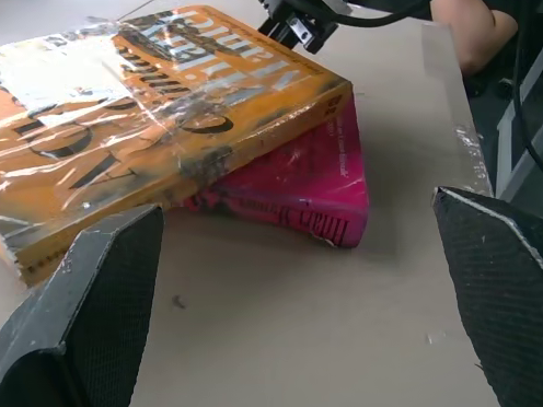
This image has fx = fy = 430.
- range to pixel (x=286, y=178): 0.235 meters
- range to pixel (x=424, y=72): 0.446 meters
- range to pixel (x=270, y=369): 0.175 meters
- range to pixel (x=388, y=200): 0.271 meters
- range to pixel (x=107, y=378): 0.068 meters
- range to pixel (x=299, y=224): 0.232 meters
